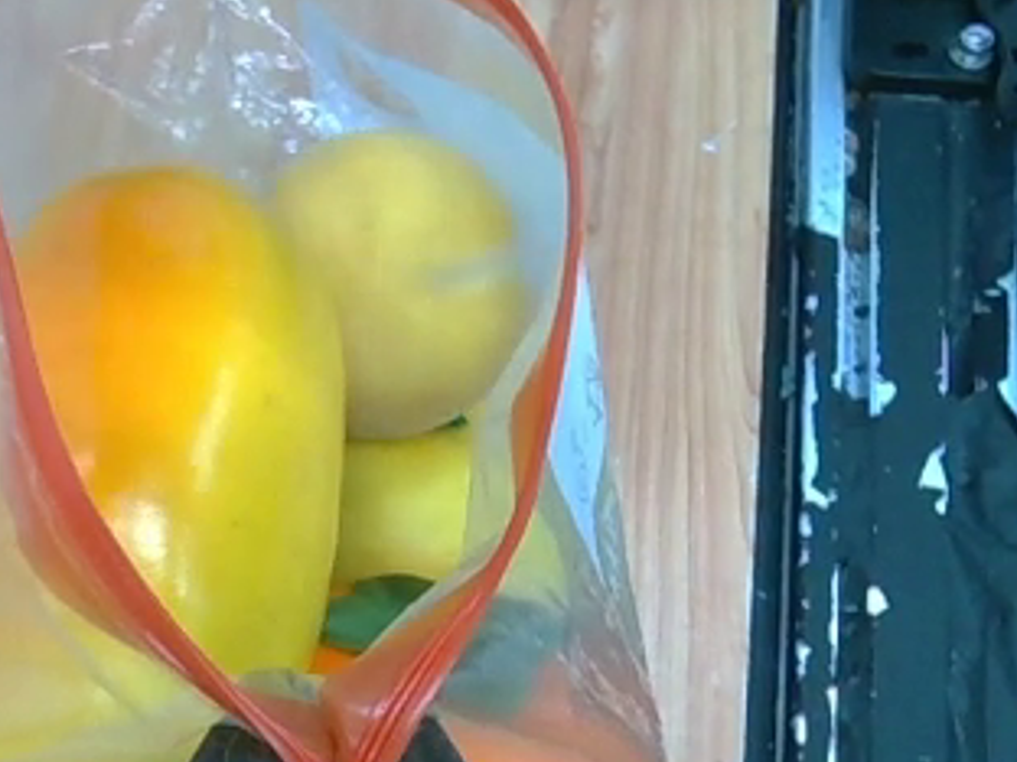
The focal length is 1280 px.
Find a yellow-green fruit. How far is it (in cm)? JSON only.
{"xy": [399, 219], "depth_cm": 22.3}
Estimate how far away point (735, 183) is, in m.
0.393
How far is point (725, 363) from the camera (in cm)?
37.4
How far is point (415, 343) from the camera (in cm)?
22.1
